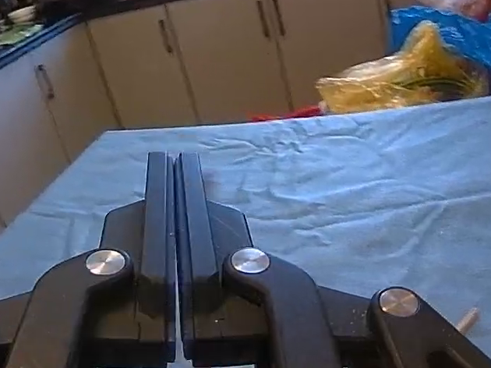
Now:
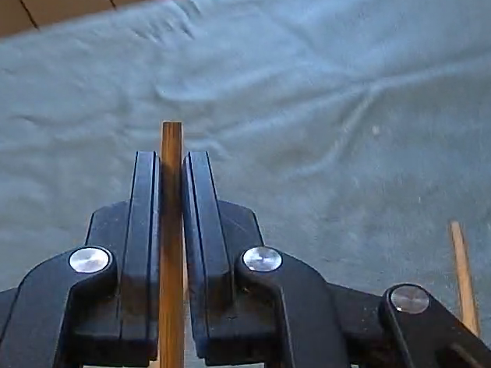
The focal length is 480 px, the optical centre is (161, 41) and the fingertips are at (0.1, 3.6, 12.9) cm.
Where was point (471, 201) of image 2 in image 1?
out of view
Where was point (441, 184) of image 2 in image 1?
[486, 271]
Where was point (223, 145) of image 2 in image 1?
[325, 235]
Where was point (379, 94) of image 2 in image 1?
[445, 208]
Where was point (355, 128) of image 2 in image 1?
[426, 230]
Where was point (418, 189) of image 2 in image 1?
[468, 273]
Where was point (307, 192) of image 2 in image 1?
[387, 270]
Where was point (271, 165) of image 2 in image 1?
[361, 251]
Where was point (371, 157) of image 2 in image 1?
[436, 250]
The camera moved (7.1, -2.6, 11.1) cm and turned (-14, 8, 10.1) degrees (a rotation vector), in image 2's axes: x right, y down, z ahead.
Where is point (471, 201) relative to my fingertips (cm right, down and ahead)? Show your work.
Match in image 1: out of view, so can't triangulate
Estimated depth ≈ 23.3 cm
Right of the camera ≈ 18.7 cm
Down from the camera ≈ 9.7 cm
From the fingertips = (right, down, depth) − fingertips = (18.7, 9.7, 23.3) − (0.1, 3.6, 12.9) = (18.6, 6.1, 10.4) cm
Would the fingertips close on that exact spot? no
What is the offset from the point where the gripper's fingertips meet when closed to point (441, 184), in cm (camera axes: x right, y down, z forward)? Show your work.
Match in image 1: (486, 271)
Lens distortion: too large to triangulate
Estimated depth ≈ 25.3 cm
Right of the camera ≈ 17.5 cm
Down from the camera ≈ 8.9 cm
From the fingertips = (right, down, depth) − fingertips = (17.5, 8.9, 25.3) − (0.1, 3.6, 12.9) = (17.4, 5.3, 12.4) cm
Would the fingertips close on that exact spot? no
